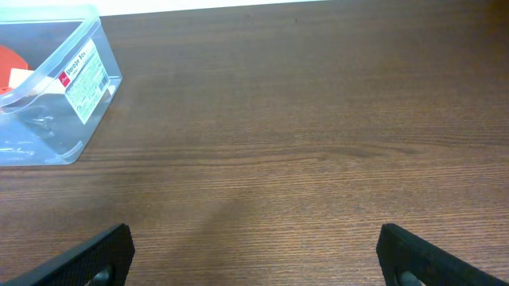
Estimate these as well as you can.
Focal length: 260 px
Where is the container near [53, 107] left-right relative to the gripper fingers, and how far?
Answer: 0.187m to the left
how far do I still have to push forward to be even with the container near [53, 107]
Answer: 0.158m
